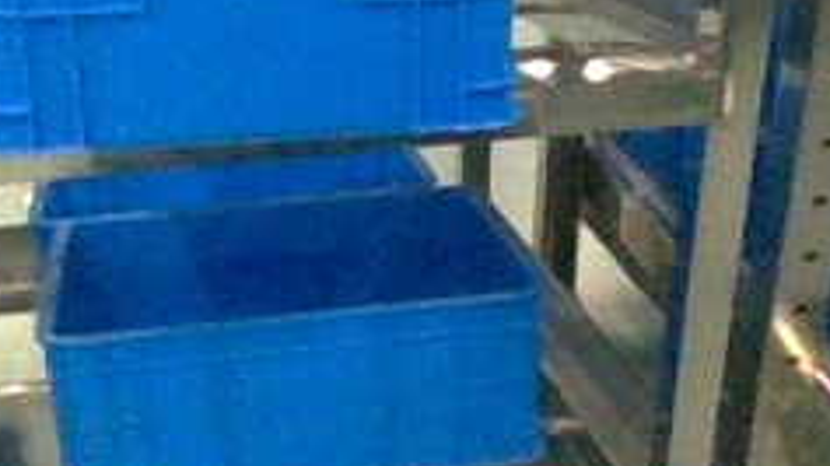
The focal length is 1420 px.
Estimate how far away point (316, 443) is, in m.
1.20
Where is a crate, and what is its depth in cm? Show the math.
Location: (316, 341)
Endpoints: (50, 372), (542, 323)
Size in the image = √((542 − 50)² + (372 − 323)²) = 494 px
Real size ≈ 40.3 cm
Depth = focal length × real size ÷ size in the image = 1420 × 40.3 ÷ 494 = 115.8 cm
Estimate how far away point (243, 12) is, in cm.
78.0
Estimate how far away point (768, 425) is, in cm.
117.9
